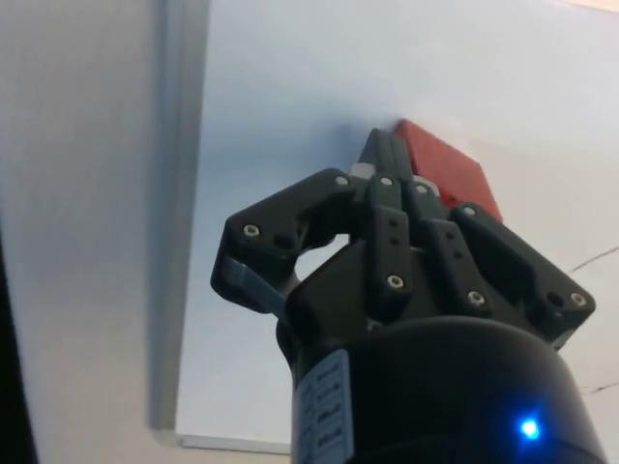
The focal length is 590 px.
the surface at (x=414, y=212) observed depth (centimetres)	17.9
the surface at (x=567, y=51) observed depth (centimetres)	27.2
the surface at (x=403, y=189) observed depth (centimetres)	19.4
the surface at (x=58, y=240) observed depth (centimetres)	34.4
